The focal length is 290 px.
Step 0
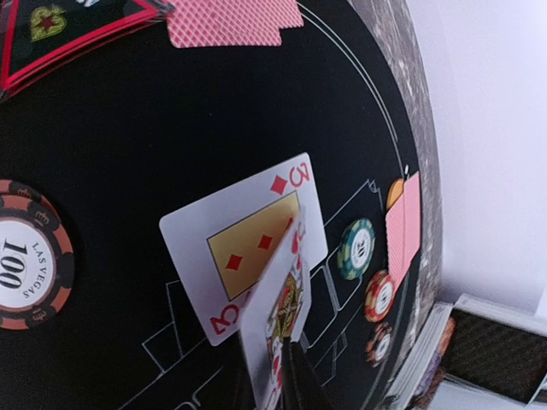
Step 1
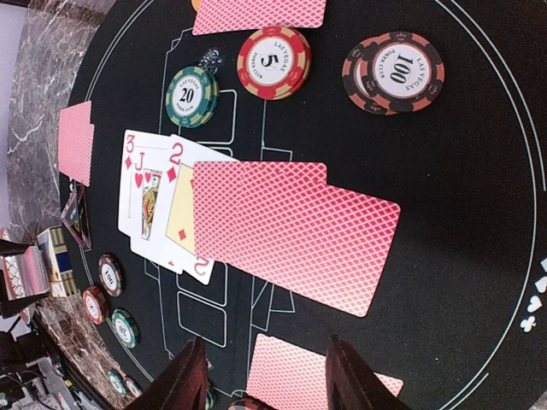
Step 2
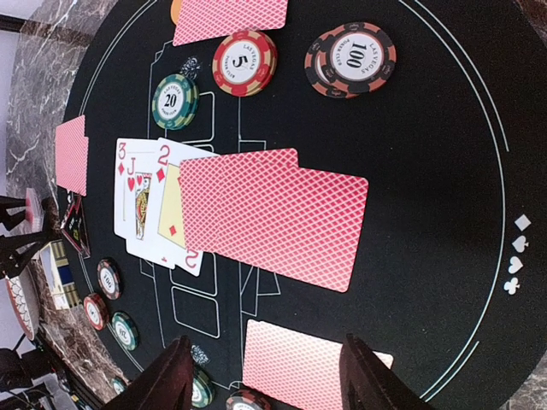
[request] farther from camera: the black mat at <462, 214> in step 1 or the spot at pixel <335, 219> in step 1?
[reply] the spot at pixel <335, 219> in step 1
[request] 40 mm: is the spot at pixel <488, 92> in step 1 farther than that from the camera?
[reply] yes
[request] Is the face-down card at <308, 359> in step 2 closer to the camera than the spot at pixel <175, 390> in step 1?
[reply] no
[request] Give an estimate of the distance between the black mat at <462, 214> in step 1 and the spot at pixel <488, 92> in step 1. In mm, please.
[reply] 59 mm
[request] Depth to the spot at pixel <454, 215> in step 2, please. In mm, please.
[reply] 121 mm
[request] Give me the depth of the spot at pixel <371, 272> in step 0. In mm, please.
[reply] 216 mm
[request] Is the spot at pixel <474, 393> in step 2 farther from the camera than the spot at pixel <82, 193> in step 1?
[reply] no
